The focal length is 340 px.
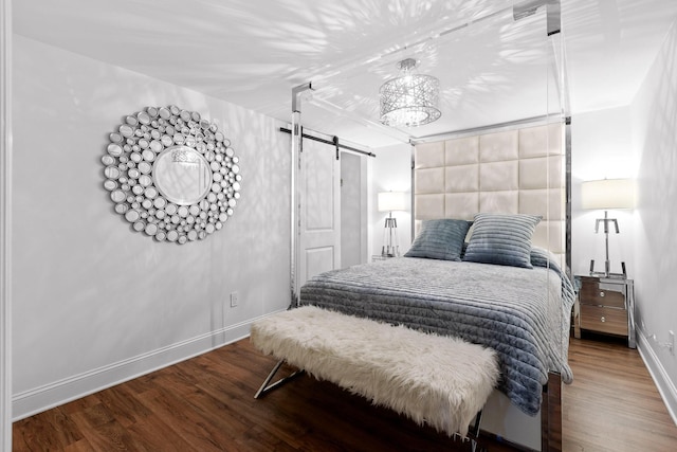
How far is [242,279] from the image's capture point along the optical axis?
125 inches

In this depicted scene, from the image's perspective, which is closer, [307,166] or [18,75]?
[18,75]

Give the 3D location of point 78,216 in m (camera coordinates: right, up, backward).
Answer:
(-1.66, 0.06, -2.15)

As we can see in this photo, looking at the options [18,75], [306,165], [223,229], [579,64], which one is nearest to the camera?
[18,75]

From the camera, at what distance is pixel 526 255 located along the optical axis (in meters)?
2.70

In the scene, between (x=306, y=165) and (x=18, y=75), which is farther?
(x=306, y=165)

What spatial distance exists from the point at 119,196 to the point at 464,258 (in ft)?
9.13

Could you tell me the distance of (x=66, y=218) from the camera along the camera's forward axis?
6.88 feet

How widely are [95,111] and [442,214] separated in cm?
324

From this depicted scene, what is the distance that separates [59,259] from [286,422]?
66.4 inches

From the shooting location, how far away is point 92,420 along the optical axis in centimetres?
189

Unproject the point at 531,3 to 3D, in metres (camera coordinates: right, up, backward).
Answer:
(0.89, 1.02, -1.54)

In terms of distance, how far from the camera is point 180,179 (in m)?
2.64

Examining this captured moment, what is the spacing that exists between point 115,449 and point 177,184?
1.72 m

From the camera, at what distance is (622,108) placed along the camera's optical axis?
3.05 metres

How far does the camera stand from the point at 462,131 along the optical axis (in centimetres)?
365

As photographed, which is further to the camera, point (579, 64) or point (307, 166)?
point (307, 166)

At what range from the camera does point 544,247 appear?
2.93 m

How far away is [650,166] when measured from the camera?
239 centimetres

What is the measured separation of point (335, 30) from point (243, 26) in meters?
0.51

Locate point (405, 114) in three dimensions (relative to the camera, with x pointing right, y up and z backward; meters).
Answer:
(0.49, 0.82, -2.47)

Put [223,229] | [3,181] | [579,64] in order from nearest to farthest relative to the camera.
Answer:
[3,181] < [579,64] < [223,229]

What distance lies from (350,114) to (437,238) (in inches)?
55.7
